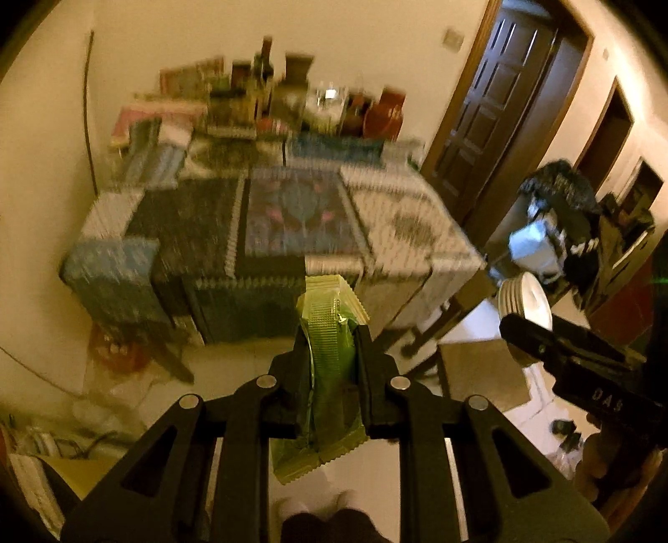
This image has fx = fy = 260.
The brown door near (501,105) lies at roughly 119 cm from the camera.
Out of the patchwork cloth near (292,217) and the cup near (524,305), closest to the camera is the cup.
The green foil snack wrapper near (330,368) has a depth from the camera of 10 cm.
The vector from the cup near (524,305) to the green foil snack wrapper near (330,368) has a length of 13 cm.
